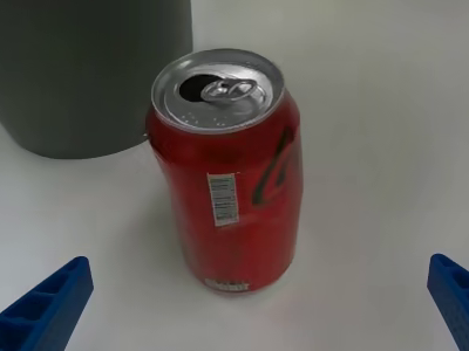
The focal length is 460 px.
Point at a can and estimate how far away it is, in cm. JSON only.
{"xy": [225, 172], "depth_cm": 17.7}
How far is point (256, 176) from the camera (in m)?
0.183
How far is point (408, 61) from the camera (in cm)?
40.3
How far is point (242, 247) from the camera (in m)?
0.216
